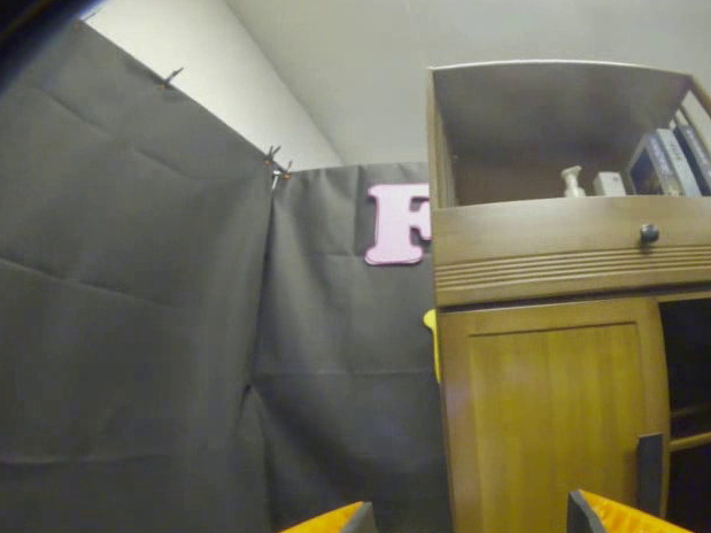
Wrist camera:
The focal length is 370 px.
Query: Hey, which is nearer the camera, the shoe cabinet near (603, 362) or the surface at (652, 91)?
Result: The shoe cabinet near (603, 362) is nearer the lens.
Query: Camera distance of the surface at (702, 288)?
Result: Estimated at 0.138 metres.
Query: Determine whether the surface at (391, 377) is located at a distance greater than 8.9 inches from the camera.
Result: Yes
